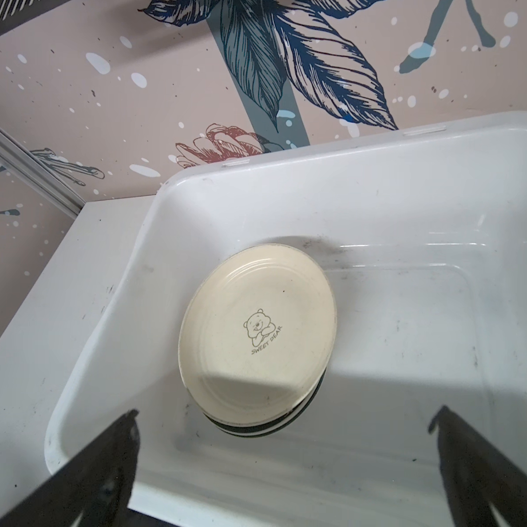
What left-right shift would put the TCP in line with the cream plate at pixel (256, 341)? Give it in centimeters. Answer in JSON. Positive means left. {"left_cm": 3.5}
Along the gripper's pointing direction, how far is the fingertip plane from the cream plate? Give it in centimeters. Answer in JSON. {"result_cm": 20.8}
